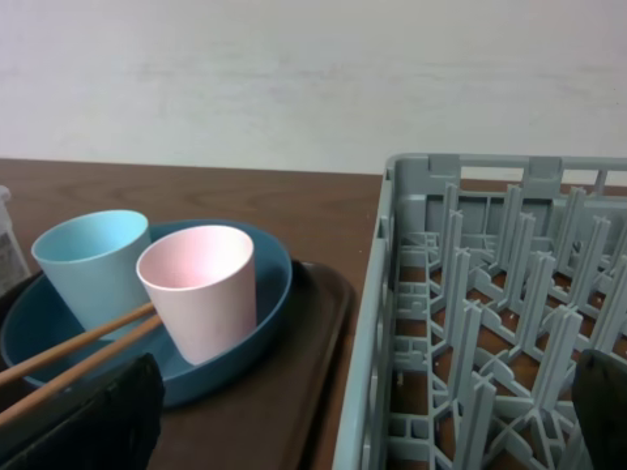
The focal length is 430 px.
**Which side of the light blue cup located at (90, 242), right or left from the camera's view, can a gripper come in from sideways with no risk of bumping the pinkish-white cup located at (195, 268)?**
left

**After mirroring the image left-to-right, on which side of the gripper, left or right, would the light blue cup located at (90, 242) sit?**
right

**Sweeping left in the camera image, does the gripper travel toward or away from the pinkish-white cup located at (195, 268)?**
toward

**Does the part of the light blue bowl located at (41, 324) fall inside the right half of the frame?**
no

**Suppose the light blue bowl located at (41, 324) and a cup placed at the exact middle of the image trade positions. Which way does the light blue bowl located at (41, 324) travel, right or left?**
right

